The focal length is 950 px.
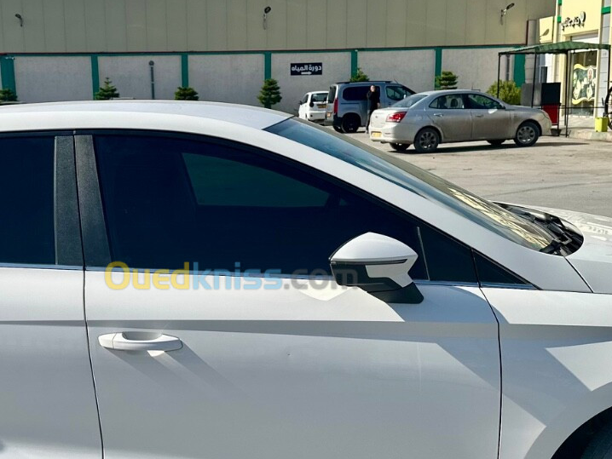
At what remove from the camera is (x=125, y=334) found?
2.82m

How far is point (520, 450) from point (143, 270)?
1257 mm

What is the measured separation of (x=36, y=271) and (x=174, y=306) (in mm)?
464

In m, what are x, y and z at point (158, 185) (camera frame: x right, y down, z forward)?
(-0.48, -0.14, 3.05)

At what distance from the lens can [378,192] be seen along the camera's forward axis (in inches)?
117

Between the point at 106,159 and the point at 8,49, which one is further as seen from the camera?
the point at 8,49

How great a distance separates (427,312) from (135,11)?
4521cm

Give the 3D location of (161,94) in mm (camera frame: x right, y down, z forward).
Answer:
(-7151, -6622, 46713)

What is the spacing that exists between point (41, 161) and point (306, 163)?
0.86 metres

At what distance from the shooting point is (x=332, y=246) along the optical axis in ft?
9.72

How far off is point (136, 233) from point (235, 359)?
518mm

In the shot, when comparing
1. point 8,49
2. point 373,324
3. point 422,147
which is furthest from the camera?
point 8,49

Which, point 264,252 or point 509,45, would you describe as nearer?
point 264,252

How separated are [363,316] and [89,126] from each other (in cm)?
109

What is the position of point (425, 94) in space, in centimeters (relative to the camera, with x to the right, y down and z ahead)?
(305, -349, 2507)

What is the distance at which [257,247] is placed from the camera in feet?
9.74

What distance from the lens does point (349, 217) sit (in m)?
2.98

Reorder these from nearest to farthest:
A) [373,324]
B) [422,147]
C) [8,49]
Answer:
[373,324], [422,147], [8,49]

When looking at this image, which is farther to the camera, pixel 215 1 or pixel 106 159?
pixel 215 1

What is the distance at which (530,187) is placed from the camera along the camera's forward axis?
15568mm

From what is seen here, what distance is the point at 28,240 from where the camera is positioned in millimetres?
2967

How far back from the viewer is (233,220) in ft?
10.1

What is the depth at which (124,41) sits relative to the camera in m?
46.0
